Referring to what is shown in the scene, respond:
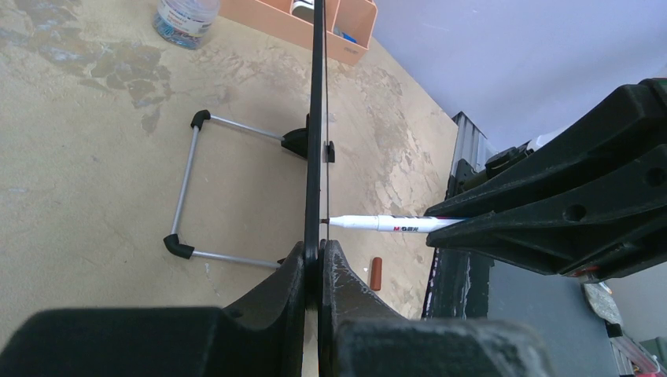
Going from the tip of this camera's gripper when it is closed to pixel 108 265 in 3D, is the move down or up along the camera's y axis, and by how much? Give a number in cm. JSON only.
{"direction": "down", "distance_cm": 2.9}

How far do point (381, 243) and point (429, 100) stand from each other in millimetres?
450

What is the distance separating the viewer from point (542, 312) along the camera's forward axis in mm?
597

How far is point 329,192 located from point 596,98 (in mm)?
664

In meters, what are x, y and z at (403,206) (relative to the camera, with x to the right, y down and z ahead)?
(0.097, 0.021, 0.506)

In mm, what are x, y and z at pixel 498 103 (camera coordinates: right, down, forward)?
(376, -209, 791)

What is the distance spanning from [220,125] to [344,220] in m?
0.231

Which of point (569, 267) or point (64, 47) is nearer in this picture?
point (569, 267)

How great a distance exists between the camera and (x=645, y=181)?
0.138m

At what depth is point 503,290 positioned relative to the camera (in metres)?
0.550

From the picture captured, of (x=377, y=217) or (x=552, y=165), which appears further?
(x=377, y=217)

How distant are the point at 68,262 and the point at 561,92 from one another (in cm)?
87.9

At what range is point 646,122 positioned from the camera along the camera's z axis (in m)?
0.144

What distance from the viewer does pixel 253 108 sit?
0.413 m

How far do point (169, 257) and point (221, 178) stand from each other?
0.094 metres

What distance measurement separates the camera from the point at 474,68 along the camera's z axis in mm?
762

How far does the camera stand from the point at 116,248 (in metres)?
0.253

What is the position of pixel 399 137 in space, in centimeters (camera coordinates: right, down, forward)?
(10.7, -9.6, 59.8)

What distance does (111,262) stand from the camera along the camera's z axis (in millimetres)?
247

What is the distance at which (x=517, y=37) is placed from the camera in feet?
2.279

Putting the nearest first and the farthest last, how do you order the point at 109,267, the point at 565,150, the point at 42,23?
1. the point at 565,150
2. the point at 109,267
3. the point at 42,23

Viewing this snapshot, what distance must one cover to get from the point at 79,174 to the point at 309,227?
9.13 inches

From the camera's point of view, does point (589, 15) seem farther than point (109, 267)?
Yes

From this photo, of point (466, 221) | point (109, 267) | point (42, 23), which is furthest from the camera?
point (42, 23)

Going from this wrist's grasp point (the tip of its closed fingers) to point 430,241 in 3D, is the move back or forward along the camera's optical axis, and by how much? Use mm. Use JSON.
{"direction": "forward", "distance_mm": 60}

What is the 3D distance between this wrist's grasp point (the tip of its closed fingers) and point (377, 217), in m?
0.066

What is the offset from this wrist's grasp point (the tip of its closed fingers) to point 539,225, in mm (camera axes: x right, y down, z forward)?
(110, -8, 21)
